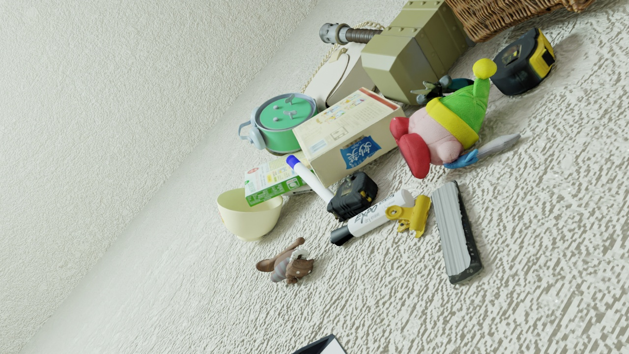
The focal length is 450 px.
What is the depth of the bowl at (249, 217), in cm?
81.8
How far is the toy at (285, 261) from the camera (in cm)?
62.5
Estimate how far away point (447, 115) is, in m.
0.466
